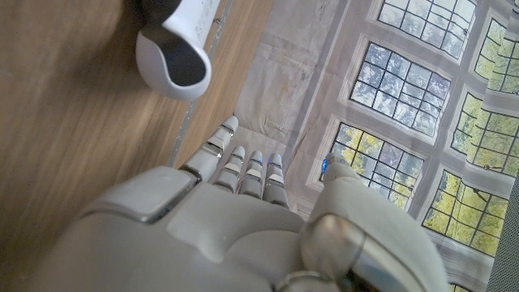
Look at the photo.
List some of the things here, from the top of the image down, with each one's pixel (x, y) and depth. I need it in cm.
printed window backdrop: [444, 25], 52.9 cm
printed window backdrop: [399, 88], 51.5 cm
printed window backdrop: [383, 167], 50.9 cm

